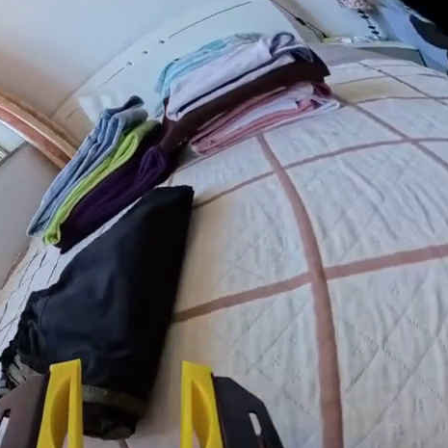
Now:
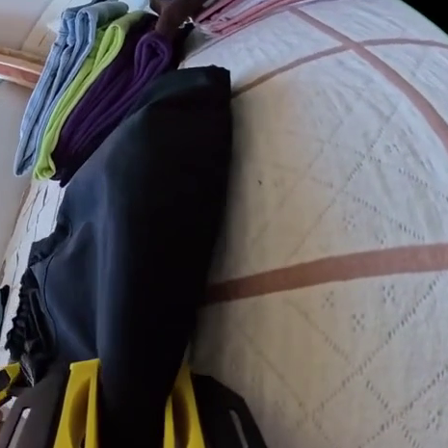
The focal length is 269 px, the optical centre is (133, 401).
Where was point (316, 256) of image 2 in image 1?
[215, 298]
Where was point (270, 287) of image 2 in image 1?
[189, 316]
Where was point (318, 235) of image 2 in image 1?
[217, 288]
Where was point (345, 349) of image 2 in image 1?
[225, 339]
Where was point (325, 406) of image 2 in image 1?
[215, 369]
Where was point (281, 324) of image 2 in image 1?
[193, 333]
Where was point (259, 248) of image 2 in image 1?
[187, 297]
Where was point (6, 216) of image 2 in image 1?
[0, 269]
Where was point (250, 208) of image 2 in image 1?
[185, 277]
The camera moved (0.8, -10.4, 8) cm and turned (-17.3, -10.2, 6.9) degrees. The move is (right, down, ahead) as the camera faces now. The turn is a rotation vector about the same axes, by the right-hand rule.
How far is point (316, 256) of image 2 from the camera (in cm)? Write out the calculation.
Match in image 1: (215, 298)
Lens distortion: too large to triangulate
Estimated depth ≈ 10.8 cm
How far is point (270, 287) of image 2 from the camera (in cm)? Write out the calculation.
Match in image 1: (189, 316)
Lens distortion: too large to triangulate
Estimated depth ≈ 13.2 cm
